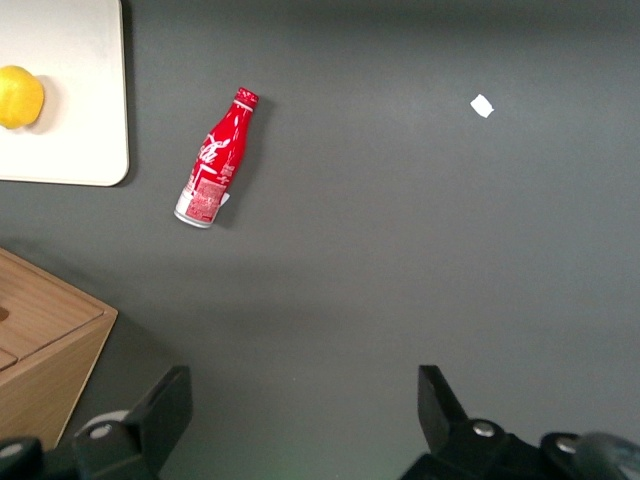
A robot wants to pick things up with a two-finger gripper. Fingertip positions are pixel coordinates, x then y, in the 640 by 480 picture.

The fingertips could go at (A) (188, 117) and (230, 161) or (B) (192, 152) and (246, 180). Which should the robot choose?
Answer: B

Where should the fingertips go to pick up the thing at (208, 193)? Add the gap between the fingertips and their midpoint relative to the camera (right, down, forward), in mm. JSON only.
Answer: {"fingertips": [[199, 146], [246, 170]], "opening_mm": 71, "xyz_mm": [-136, -110, 516]}

